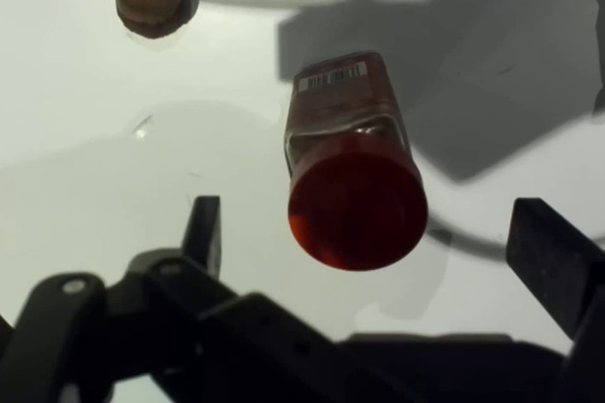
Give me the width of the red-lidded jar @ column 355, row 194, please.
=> about 3.7 centimeters
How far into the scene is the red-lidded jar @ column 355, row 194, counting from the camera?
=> about 16.3 centimeters
